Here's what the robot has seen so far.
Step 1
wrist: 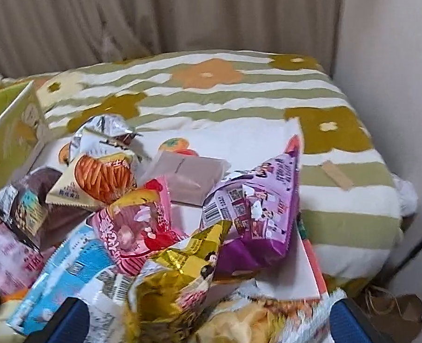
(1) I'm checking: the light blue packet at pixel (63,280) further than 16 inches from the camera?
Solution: No
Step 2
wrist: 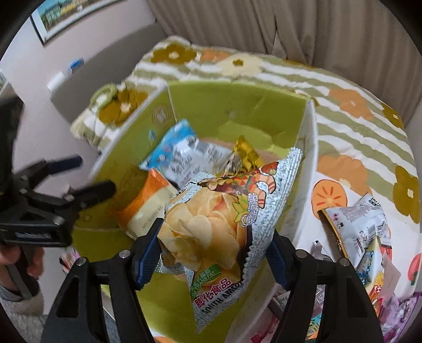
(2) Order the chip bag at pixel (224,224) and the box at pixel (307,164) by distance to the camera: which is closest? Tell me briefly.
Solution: The chip bag, it seems.
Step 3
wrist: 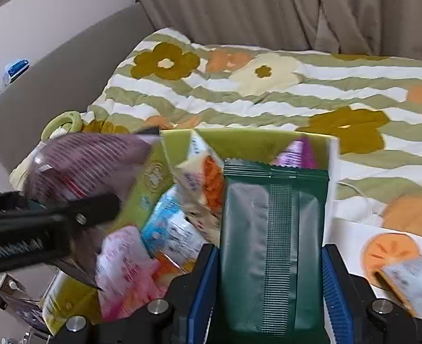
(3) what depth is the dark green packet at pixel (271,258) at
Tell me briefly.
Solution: It's about 4.3 inches away.
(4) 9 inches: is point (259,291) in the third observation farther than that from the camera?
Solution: No
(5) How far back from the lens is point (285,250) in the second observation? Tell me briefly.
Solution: It's 3.1 inches away.
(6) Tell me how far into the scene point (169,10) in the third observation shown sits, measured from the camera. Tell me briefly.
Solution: Estimated at 52.0 inches.
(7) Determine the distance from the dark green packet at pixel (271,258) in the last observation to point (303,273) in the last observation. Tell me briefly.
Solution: Roughly 0.6 inches.
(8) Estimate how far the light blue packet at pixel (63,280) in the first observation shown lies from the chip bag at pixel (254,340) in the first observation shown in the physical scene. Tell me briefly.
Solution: I'd say 5.9 inches.
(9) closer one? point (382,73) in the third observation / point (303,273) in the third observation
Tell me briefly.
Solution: Should be point (303,273) in the third observation.
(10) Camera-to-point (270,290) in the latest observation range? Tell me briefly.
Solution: Approximately 4.1 inches.
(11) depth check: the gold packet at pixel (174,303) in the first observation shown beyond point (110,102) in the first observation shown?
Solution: No
